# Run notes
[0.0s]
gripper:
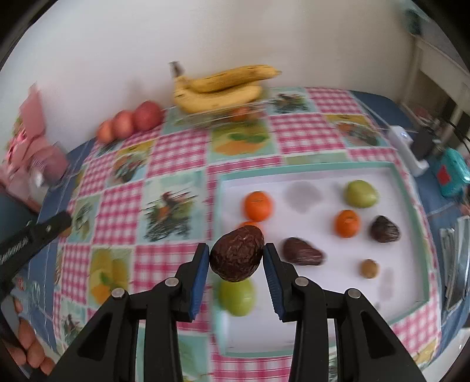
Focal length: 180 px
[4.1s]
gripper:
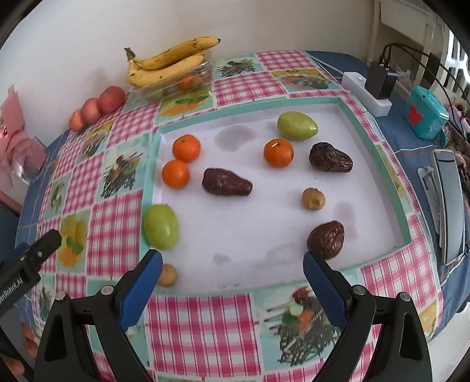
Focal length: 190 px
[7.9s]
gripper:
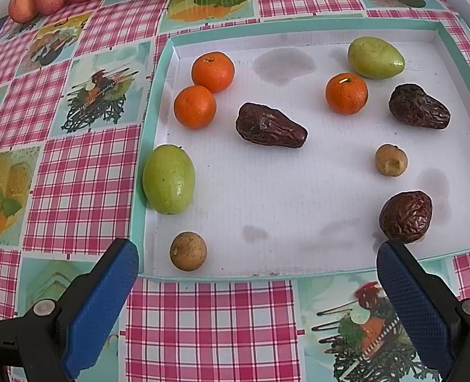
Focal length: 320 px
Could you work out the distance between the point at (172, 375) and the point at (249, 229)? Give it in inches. About 4.5 inches apart.
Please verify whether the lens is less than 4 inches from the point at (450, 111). No
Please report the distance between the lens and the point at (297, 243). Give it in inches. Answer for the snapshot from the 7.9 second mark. The point at (297, 243) sits about 8.0 inches away.
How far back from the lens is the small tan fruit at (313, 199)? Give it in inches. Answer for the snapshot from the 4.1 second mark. It's about 6.5 inches away.
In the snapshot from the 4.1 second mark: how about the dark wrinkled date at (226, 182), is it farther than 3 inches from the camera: Yes
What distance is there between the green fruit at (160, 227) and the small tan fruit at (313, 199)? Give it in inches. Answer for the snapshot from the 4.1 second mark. About 5.8 inches, straight-line.
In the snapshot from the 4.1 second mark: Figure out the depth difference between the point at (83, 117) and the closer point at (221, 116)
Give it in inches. Around 4.3 inches deeper.
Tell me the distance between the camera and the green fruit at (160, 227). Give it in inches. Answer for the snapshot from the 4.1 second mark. Depth: 6.5 inches.
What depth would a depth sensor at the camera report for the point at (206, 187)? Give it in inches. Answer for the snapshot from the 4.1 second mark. 7.3 inches, roughly.
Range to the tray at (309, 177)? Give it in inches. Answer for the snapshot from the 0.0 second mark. Roughly 9.1 inches.
